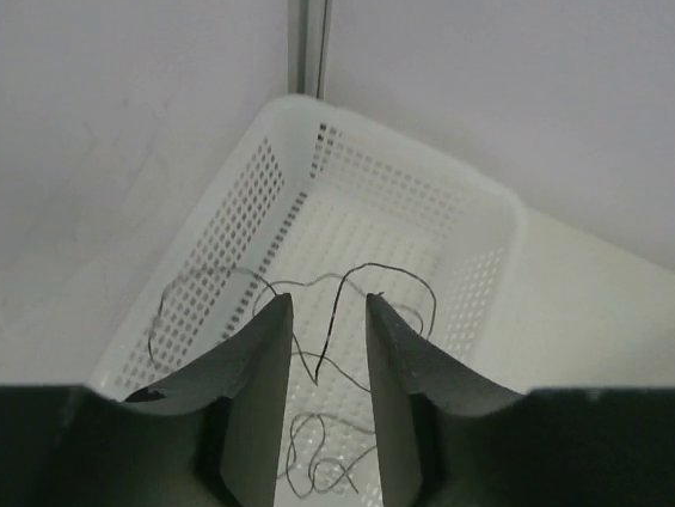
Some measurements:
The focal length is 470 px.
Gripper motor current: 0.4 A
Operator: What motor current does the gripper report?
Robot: The gripper reports a motor current of 0.4 A.
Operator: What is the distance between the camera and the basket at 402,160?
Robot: 0.454 m
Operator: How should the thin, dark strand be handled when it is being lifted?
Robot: It should be grasped gently and raised slowly so that its loops do not tighten or snag.
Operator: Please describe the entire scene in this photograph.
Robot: A white plastic basket with perforated sides stands in a corner between pale walls, on a light-coloured surface. A thin, dark, tangled strand resembling a wire or cord loops over and inside it. Two dark gripper fingers extend into the view from the lower left and lower right.
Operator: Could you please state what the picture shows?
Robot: The picture shows a dark two-fingered gripper above a white perforated basket with a thin, looping dark strand.
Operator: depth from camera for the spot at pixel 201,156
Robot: 0.360 m
